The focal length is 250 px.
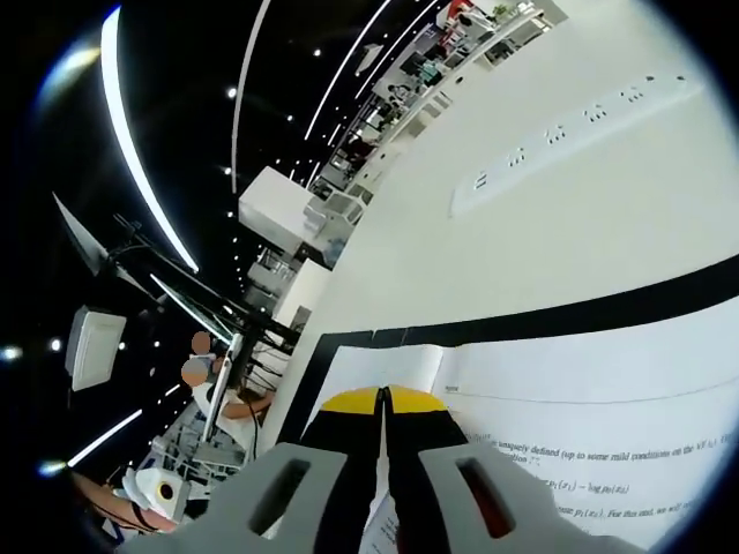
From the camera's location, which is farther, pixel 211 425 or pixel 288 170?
pixel 288 170

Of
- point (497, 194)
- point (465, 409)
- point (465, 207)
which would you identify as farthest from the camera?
point (465, 207)

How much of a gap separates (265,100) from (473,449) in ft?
13.883

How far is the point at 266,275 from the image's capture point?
15.362 feet

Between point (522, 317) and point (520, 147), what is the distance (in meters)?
0.157

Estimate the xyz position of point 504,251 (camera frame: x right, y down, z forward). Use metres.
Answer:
(0.072, -0.018, 0.128)

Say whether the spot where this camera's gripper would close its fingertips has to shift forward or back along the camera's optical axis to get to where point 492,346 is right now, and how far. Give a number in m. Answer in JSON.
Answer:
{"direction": "back", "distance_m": 0.036}

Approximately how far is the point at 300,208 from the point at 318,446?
4.659m

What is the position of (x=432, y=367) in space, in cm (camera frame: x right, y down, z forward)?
(2.6, 4.2, 11.3)

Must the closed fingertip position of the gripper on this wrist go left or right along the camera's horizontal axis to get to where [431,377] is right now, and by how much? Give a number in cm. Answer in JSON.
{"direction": "right", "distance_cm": 2.1}

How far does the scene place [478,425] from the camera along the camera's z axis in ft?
0.241

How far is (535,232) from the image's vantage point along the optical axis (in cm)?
11.1

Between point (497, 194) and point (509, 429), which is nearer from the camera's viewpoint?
point (509, 429)

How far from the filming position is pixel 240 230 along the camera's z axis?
4444 mm

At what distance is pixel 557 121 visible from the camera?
0.124 metres

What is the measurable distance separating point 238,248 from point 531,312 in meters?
5.528

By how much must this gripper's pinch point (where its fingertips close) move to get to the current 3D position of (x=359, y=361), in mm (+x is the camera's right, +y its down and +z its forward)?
(-21, 6, 73)

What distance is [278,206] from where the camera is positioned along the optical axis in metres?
4.110

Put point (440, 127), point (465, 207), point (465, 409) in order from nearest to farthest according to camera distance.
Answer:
point (465, 409)
point (465, 207)
point (440, 127)

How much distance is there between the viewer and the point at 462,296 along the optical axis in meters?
0.141

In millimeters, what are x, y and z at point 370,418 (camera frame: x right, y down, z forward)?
(-3, 49, 79)

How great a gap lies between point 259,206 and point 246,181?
0.618 m

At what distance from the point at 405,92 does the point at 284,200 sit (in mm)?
3353

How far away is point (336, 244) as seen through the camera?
4.050 meters

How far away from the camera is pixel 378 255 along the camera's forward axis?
33.5 cm

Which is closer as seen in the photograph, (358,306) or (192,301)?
(358,306)

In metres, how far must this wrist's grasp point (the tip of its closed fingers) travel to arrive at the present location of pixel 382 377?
0.024
